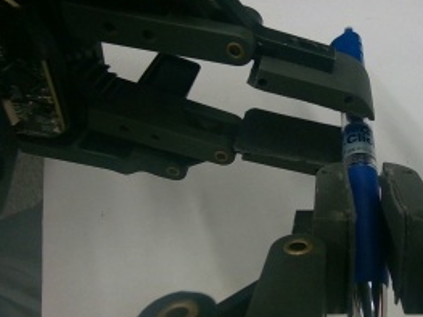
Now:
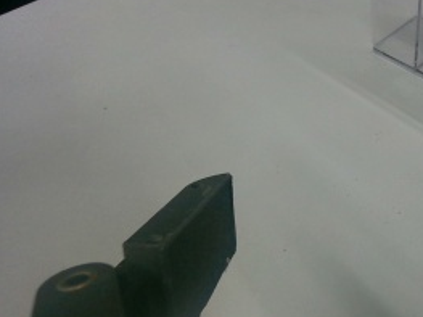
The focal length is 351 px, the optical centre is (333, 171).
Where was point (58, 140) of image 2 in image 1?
[202, 88]
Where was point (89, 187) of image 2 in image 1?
hidden
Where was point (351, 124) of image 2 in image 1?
out of view
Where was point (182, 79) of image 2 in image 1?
hidden
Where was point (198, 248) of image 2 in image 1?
on the gripper
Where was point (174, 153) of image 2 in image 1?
hidden
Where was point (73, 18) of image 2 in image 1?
out of view
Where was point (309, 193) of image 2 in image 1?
out of view
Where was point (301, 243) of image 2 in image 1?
out of view
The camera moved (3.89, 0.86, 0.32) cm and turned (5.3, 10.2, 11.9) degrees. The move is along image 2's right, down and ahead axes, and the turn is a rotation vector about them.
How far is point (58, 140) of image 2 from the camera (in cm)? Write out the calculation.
Match in image 1: (202, 88)
Lens distortion: small
With the camera's turn undone = (202, 88) rotated by (-5.3, -10.2, -11.9) degrees = (115, 153)
Shift in x = 115 - 58 = 57 px
Pixels from centre = 115 - 333 = -218 px
Depth = (focal length * move right - pixels from centre * move ahead) / shift = (351 * 3.89 - (-218) * 0.32) / 57 = (1365.39 - (-69.76)) / 57 = 1435.15 / 57 = 25.2 cm
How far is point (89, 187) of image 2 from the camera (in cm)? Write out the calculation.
Match in image 1: hidden, so can't triangulate
Estimated depth: about 21.6 cm
